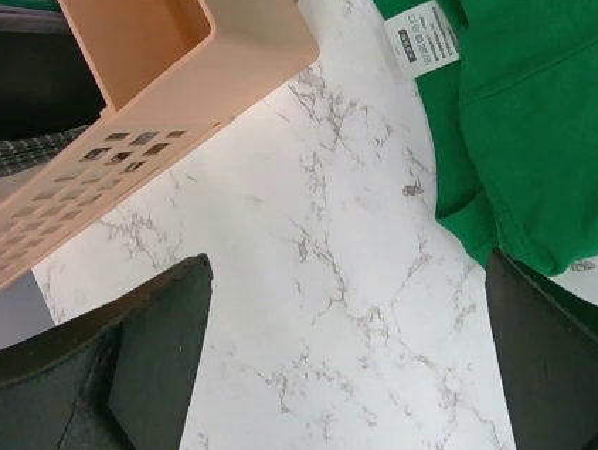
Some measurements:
Pixel (258, 257) is how far from the camera? A rough figure will do. Answer: Roughly 33 centimetres.
Need depth of pixel (243, 294) from the camera. A rough figure will do. Answer: Roughly 34 centimetres.
What's nearer the camera in this picture, pixel (220, 29) or pixel (379, 249)? Answer: Pixel (220, 29).
How far into the scene is pixel (568, 4), counting from the camera? A rough figure will do. Answer: Roughly 21 centimetres.
what depth is pixel (517, 127) at
A rough figure will do. Answer: Roughly 23 centimetres.
What's the distance to pixel (539, 6) from the camera position? A rough figure will do. Answer: Roughly 22 centimetres.
How much is the distance from pixel (243, 294) to pixel (568, 4)? A rough figure will do. Answer: Roughly 23 centimetres.
